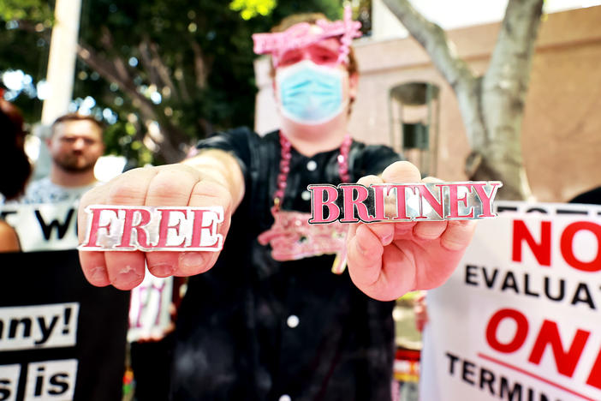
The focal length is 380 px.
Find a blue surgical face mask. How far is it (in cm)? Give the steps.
Location: (310, 92)
Endpoints: (277, 85), (345, 102)
Apparent span = √((345 - 277)² + (102 - 85)²) = 70 px
Actual span ≈ 15.4 cm
Depth = focal length · actual span / apparent span = 380 · 15.4 / 70 = 83.6 cm
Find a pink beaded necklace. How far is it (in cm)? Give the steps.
Location: (296, 223)
Endpoints: (282, 134), (303, 257)
Apparent span = √((303 - 282)² + (257 - 134)²) = 125 px
Actual span ≈ 26.1 cm
Depth = focal length · actual span / apparent span = 380 · 26.1 / 125 = 79.3 cm
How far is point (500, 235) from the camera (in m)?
0.833
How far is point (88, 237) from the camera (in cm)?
45.4
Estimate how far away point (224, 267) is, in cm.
84.3
